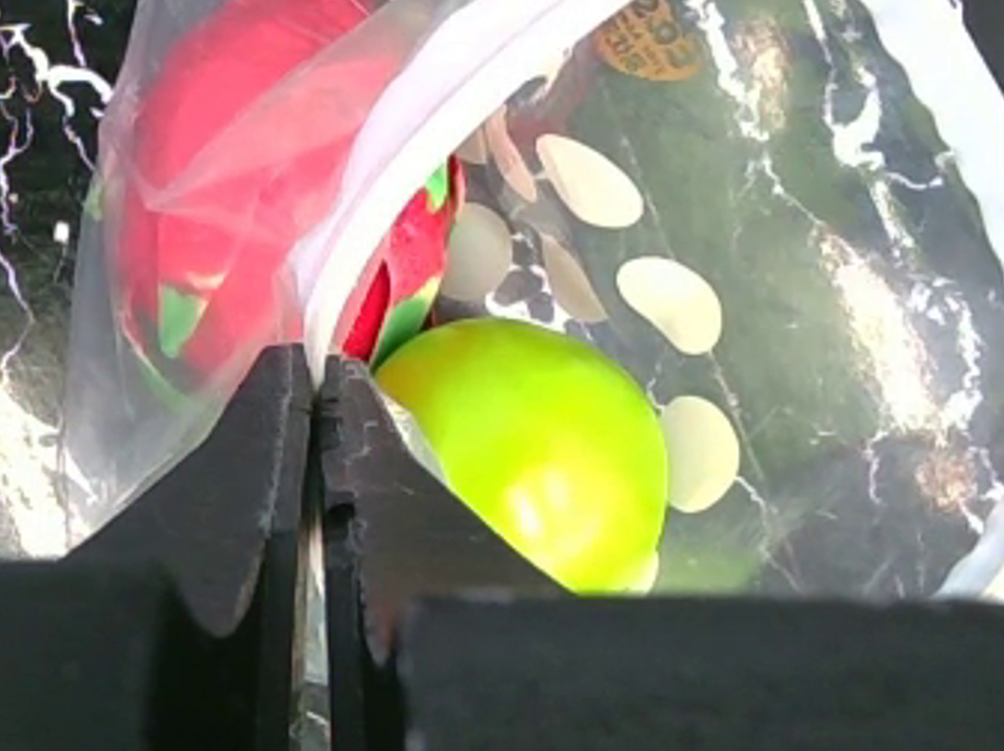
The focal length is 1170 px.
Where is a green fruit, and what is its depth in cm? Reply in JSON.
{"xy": [546, 433], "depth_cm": 26.6}
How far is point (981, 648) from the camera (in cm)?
3.5
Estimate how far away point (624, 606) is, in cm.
3.5
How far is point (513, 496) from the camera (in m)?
0.261
